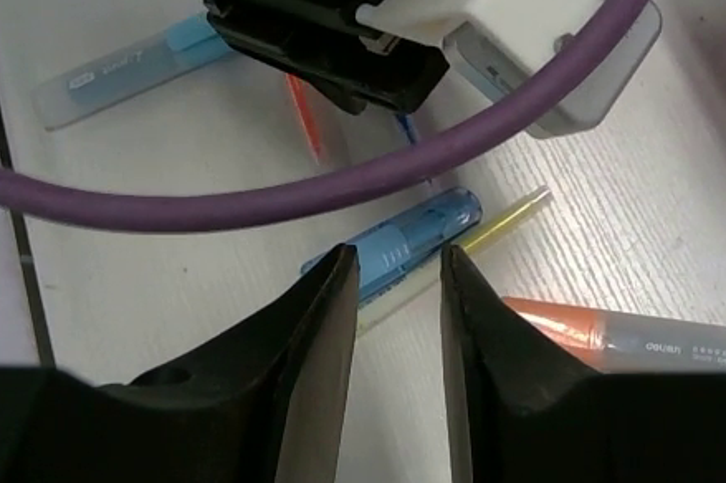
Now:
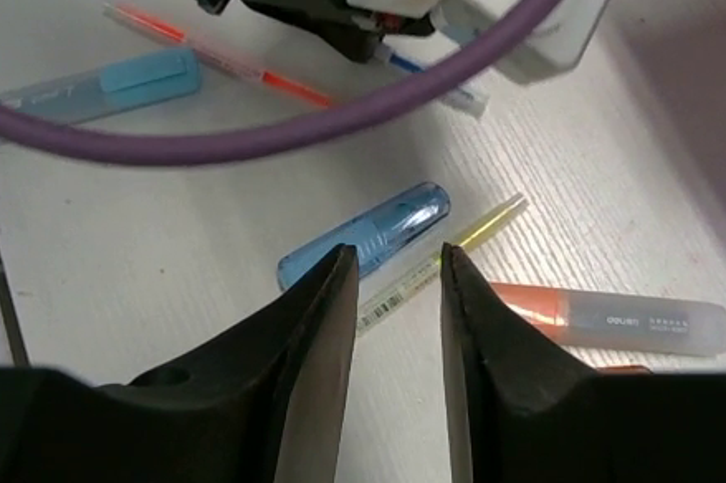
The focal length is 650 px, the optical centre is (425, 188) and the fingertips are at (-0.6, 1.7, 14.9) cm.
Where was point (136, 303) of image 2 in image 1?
[159, 300]
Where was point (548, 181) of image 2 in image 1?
[589, 191]
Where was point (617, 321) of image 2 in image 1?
[657, 348]
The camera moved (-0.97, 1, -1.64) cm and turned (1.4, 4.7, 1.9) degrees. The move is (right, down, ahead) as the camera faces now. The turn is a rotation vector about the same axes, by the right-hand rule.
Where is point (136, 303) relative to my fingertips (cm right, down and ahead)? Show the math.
Match in image 1: (159, 300)
Lens distortion: small
Corrected for the turn = (159, 300) rotated by (-1.4, -4.7, -1.9) degrees = (97, 331)
Parallax in x = 97 - 136 = -39 px
Pixels from centre = 97 - 425 = -328 px
Depth = (focal length * move right - pixels from centre * move ahead) / parallax = (650 * (-0.97) - (-328) * (-1.64)) / (-39) = (-630.5 - 537.92) / (-39) = -1168.42 / (-39) = 30.0 cm
Right of the camera ~ -13.5 cm
Down from the camera ~ 5.4 cm
From the fingertips = (right, down, depth) - fingertips = (-13.5, 5.4, 30.0) - (-0.6, 1.7, 14.9) = (-12.9, 3.7, 15.1) cm
Between the fingers? no
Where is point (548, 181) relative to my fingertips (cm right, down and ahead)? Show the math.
Match in image 1: (589, 191)
Lens distortion: small
Corrected for the turn = (589, 191) rotated by (-1.4, -4.7, -1.9) degrees = (534, 202)
Parallax in y = 202 - 181 = 21 px
Pixels from centre = 202 - 188 = 14 px
Depth = (focal length * move down - pixels from centre * move ahead) / parallax = (650 * 1 - 14 * (-1.64)) / 21 = (650 - (-22.96)) / 21 = 672.96 / 21 = 32.0 cm
Right of the camera = (x - centre x) * depth / focal length = (548 - 425) * 32.0 / 650 = 6.1 cm
Down from the camera = (y - centre y) * depth / focal length = (181 - 188) * 32.0 / 650 = -0.3 cm
From the fingertips = (right, down, depth) - fingertips = (6.1, -0.3, 32.0) - (-0.6, 1.7, 14.9) = (6.7, -2.0, 17.1) cm
Between the fingers? no
